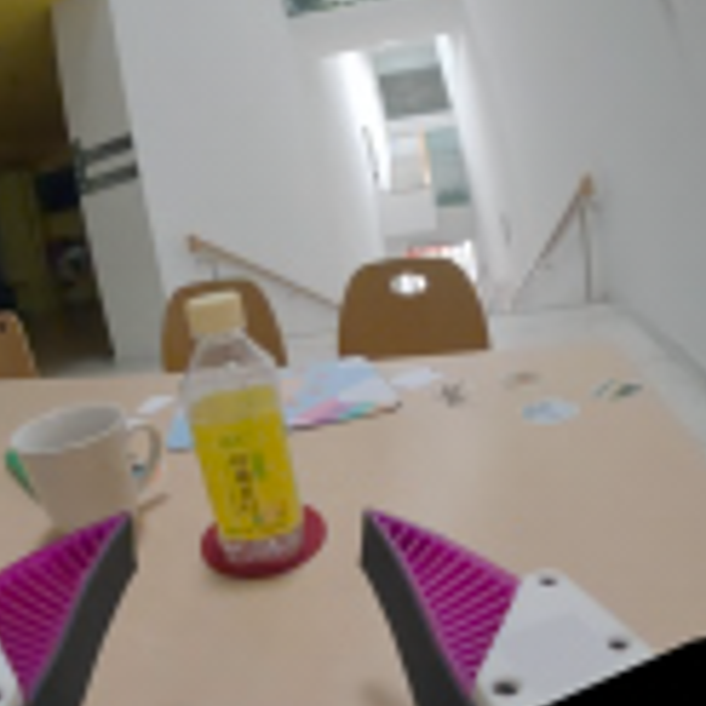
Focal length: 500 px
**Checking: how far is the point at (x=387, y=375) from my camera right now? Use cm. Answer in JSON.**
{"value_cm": 73.7}

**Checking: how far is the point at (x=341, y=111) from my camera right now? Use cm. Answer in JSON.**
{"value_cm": 673.0}

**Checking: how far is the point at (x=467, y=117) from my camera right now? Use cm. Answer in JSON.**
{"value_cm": 643.4}

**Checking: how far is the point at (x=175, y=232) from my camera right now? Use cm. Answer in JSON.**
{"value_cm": 386.9}

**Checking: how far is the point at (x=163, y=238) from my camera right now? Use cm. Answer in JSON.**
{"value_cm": 372.5}

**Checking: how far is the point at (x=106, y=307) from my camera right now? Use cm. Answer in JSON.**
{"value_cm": 402.3}

